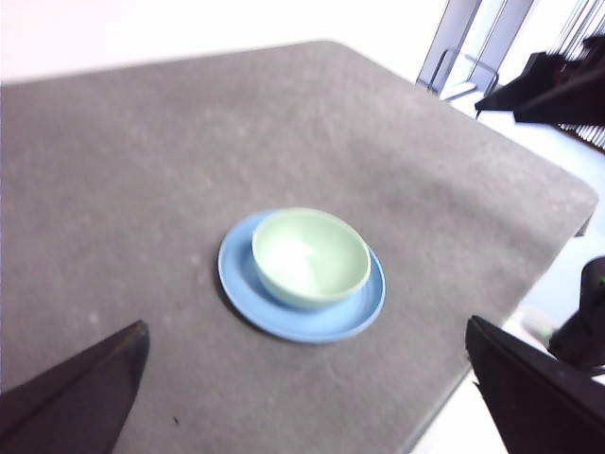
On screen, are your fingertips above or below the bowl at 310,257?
The fingertips appear below the bowl at 310,257 in the image.
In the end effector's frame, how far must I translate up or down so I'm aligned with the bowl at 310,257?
Move the gripper 6.1 in down.
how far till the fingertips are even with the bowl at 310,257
The bowl at 310,257: 15.4 in.
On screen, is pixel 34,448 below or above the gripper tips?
In the picture, pixel 34,448 is below the gripper tips.
